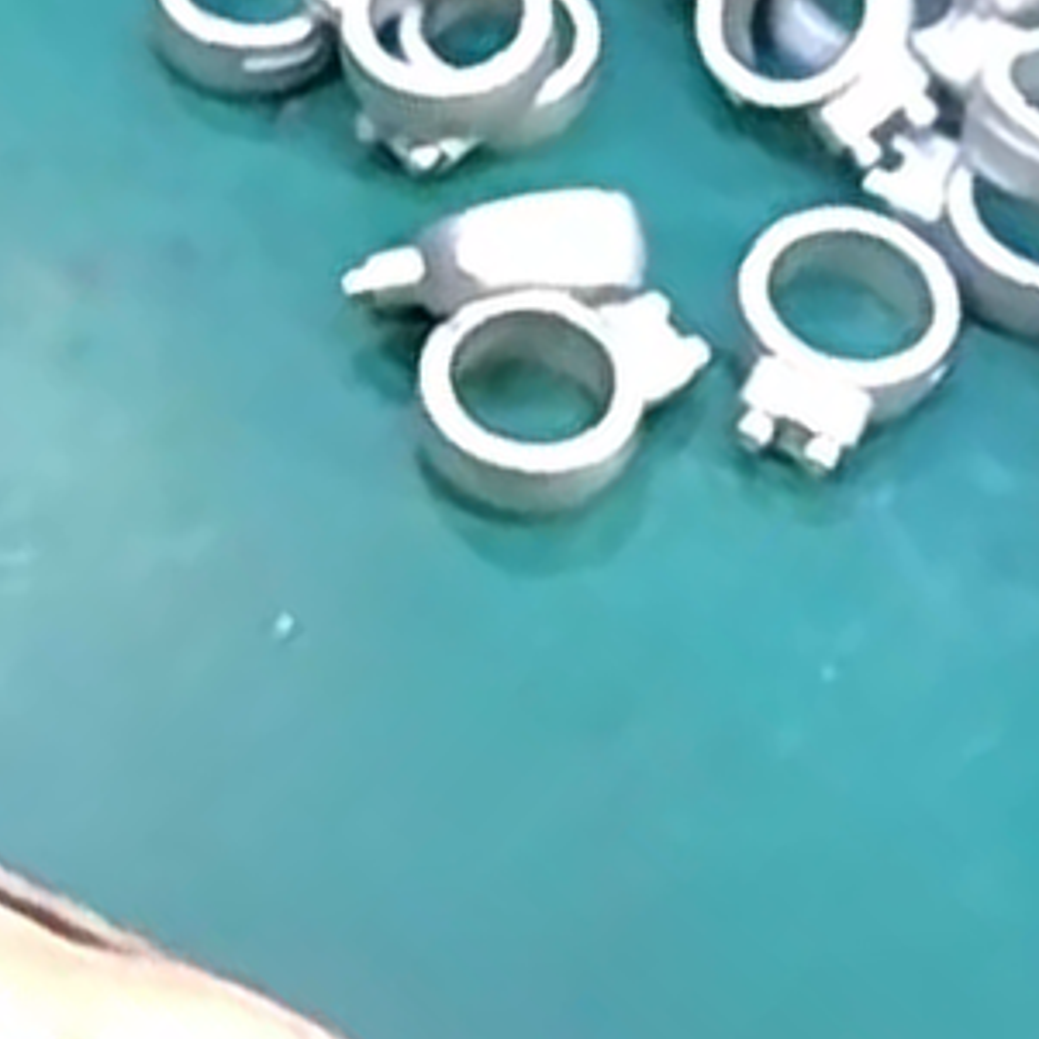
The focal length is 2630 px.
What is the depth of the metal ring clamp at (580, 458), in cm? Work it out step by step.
Opposite edges: (417, 357), (710, 357)
Real size ~ 3.4 cm
Size in the image = 710 - 417 = 293 px
Distance from the camera = focal length * real size / size in the image = 2630 * 3.4 / 293 = 30.5 cm
